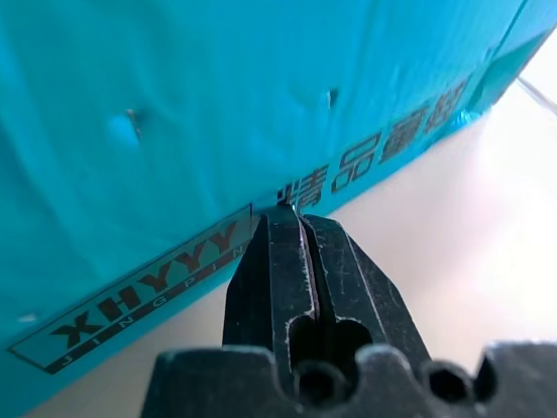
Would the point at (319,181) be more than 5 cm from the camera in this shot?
Yep
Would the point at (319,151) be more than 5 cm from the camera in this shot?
Yep
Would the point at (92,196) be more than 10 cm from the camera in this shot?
Nope
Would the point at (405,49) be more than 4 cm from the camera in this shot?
Yep
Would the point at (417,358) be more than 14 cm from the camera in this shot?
Nope
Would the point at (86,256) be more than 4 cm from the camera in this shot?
Yep
